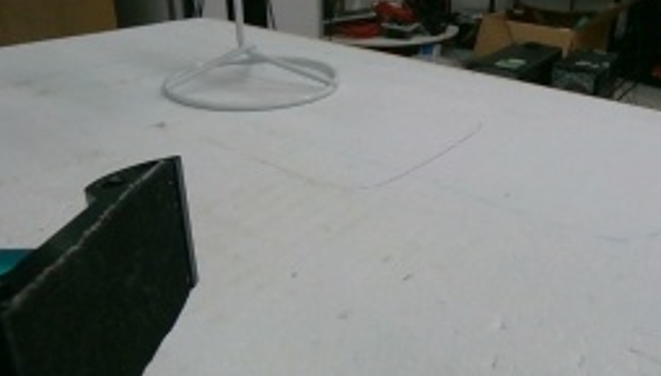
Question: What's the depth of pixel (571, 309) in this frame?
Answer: Around 20.0cm.

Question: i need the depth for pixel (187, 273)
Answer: It's 10.2cm away.

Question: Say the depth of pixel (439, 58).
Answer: Pixel (439, 58) sits about 294.7cm away.

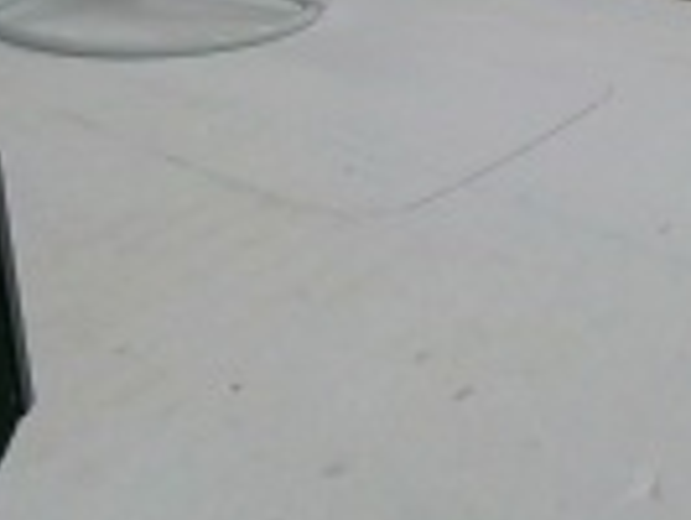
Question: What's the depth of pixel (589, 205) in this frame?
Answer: Around 29.3cm.

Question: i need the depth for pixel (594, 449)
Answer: It's 20.8cm away.

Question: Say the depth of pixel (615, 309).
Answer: Pixel (615, 309) sits about 25.0cm away.

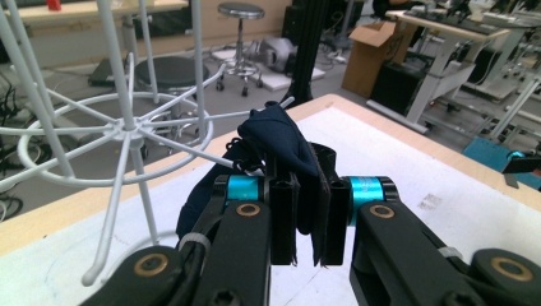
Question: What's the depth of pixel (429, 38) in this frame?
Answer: Around 419.5cm.

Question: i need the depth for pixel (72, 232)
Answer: It's 32.8cm away.

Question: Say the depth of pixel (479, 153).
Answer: Pixel (479, 153) sits about 154.8cm away.

